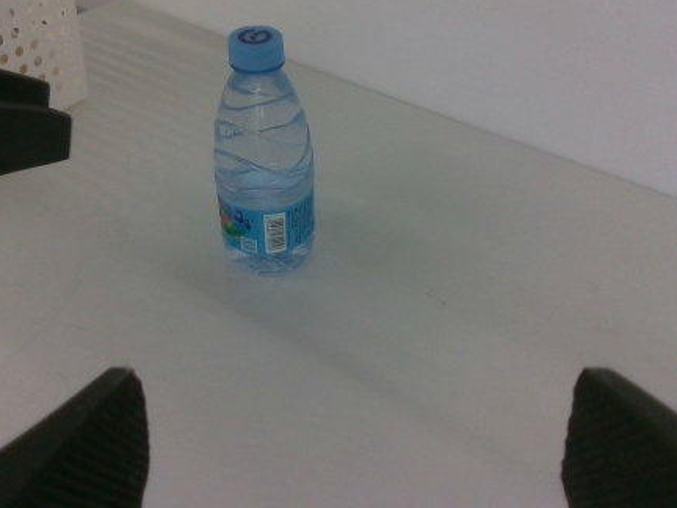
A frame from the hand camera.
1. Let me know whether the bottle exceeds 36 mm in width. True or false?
True
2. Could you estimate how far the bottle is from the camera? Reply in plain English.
The distance between the lens and the bottle is 404 mm.
